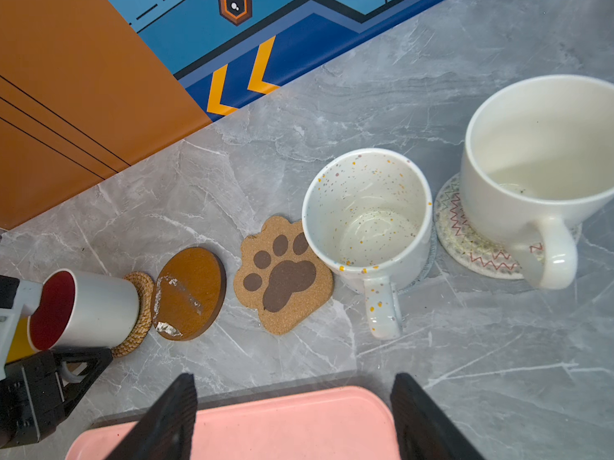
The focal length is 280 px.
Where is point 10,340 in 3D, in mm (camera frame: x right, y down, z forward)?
(-274, 96, 248)

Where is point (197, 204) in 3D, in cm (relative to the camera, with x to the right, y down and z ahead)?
(-16.4, -3.6, 40.9)

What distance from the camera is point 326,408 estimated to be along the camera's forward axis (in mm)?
247

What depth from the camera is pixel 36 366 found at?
9.42 inches

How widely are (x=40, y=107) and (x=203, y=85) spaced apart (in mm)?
256

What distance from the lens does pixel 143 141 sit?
1.673 feet

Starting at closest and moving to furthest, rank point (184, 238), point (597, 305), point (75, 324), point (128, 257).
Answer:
1. point (597, 305)
2. point (75, 324)
3. point (184, 238)
4. point (128, 257)

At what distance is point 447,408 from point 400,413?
6.74 inches

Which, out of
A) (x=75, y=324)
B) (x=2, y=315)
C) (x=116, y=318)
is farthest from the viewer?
(x=116, y=318)

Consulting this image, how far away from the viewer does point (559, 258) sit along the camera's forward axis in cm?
15.0

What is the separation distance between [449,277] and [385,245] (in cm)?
6.0

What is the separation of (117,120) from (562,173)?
58.6 centimetres

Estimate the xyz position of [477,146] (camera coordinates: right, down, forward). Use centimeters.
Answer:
(11.5, -5.3, 19.3)

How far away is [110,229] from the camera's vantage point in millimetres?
466

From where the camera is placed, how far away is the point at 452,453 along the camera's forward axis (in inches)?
2.48

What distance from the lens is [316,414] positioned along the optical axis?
0.248 meters

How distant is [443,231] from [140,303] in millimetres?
376

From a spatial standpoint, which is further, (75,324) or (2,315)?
(75,324)

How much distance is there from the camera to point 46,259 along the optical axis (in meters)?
0.505

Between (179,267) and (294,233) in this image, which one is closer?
(294,233)

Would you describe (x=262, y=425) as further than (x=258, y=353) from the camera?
No

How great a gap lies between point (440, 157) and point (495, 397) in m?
0.207

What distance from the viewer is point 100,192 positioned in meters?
0.518
